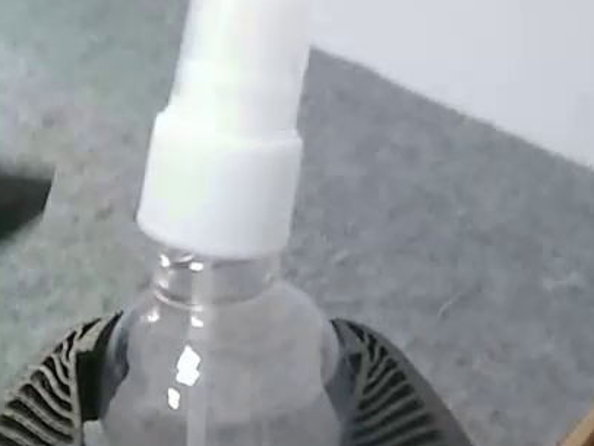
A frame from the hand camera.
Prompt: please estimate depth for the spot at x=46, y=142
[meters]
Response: 0.432 meters

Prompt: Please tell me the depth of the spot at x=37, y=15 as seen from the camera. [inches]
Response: 22.3 inches

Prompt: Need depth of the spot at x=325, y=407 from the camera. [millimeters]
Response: 111 millimeters

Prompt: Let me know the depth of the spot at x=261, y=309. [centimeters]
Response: 10.4 centimeters

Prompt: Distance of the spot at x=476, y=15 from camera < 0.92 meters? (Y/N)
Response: Y

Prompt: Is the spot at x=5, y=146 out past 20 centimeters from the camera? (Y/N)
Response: Y

